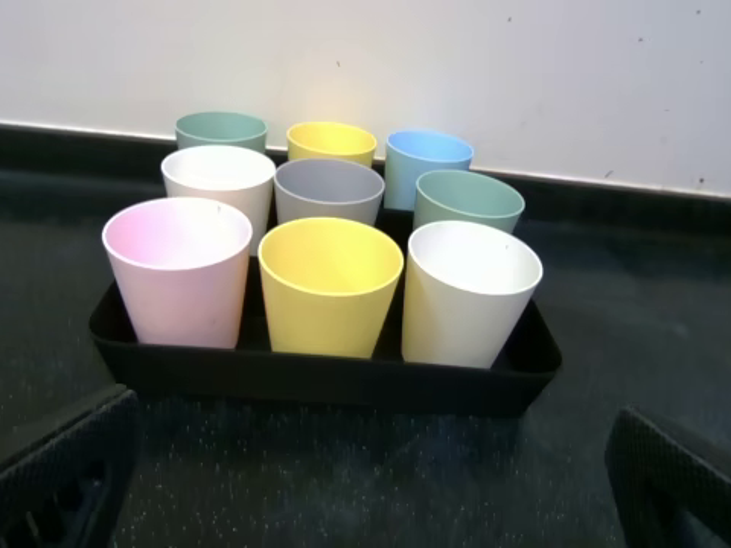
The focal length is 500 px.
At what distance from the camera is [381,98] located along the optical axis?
0.448 metres

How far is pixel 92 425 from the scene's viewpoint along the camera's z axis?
8.6 centimetres

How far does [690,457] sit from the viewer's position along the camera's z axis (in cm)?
7.3

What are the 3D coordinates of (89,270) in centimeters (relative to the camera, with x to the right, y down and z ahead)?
(-20.5, -0.3, 35.7)

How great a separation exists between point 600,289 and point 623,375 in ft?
0.352

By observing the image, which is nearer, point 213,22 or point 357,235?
point 357,235

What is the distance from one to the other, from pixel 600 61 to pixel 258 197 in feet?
1.099

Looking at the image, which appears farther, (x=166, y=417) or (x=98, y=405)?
(x=166, y=417)

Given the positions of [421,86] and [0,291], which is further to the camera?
[421,86]

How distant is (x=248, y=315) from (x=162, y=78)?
0.810ft

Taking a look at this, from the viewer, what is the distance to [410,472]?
25.2cm

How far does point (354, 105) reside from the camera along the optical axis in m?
0.451

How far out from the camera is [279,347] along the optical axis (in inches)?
10.56

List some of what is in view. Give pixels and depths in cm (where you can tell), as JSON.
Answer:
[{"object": "black tray", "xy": [329, 378], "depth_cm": 26.1}, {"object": "nine pastel cups", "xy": [329, 282]}, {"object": "pale wall", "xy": [558, 76], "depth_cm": 44.8}]

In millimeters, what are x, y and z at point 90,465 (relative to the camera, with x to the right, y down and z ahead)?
(-49, 34, 85)

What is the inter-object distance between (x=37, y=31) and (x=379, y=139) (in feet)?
1.013

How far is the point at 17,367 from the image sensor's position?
10.84 inches

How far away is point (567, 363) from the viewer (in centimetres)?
33.9
